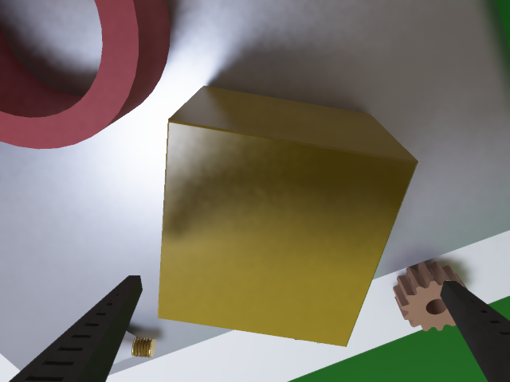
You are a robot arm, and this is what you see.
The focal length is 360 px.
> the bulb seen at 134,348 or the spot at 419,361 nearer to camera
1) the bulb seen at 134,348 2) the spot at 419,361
1)
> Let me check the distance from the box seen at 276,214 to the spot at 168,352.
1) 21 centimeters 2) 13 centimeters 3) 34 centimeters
1)
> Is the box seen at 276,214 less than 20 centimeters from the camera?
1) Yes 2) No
1)
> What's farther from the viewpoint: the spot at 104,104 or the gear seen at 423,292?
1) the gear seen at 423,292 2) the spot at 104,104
1)
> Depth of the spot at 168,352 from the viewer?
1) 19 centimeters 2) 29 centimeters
2)
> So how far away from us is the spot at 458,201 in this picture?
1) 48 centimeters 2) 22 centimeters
2)
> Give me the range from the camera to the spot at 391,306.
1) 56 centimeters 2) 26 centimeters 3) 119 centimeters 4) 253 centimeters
2)
